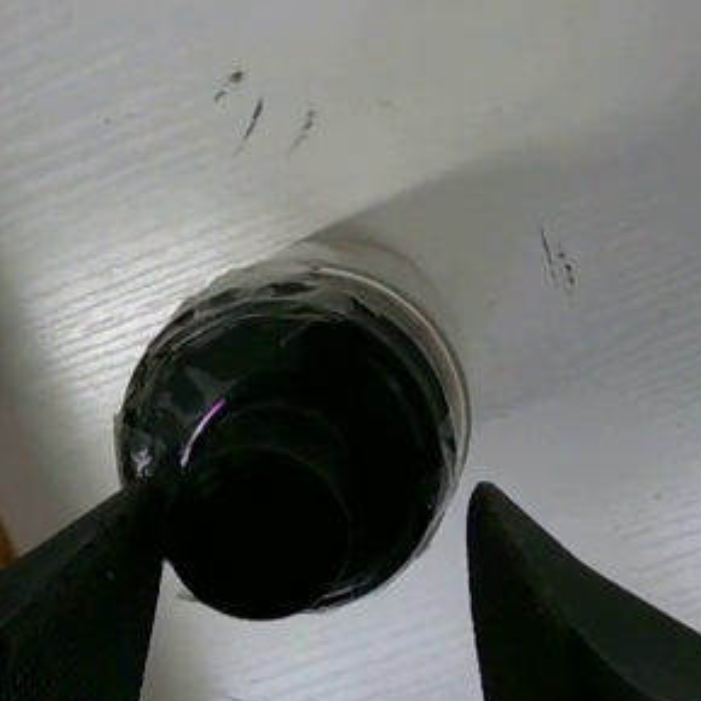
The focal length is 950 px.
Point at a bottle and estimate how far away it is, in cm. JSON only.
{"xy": [293, 409], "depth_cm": 13.5}
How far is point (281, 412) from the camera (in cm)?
13.3
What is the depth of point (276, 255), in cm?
25.8
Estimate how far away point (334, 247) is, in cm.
25.6
